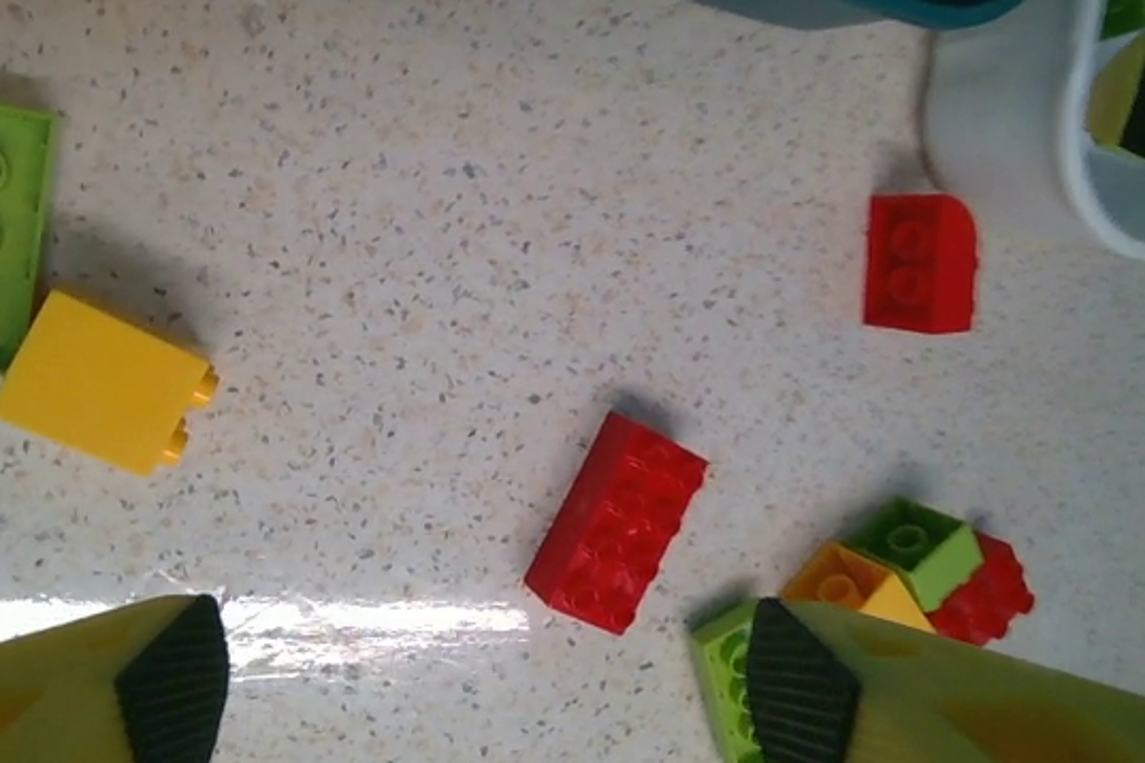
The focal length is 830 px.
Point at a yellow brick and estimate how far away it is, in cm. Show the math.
Location: (94, 384)
Endpoints: (19, 349), (185, 428)
Apparent span = sqrt((185 - 19)**2 + (428 - 349)**2) = 184 px
Real span ~ 4.0 cm
Distance = focal length * real span / apparent span = 830 * 4.0 / 184 = 18.0 cm
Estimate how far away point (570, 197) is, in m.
0.26
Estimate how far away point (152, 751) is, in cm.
7.3
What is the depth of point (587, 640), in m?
0.28
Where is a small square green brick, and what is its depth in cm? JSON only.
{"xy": [719, 644], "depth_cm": 29.3}
